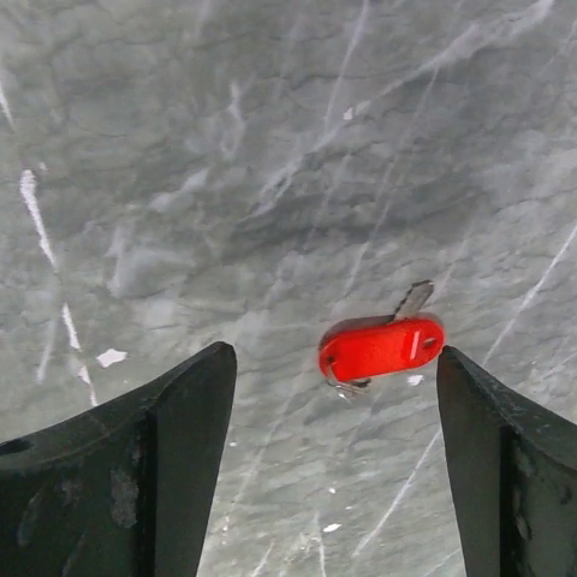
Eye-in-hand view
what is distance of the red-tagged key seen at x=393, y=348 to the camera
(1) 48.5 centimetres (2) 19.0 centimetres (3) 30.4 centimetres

(2) 19.0 centimetres

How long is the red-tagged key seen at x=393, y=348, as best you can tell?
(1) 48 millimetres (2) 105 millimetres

(1) 48 millimetres

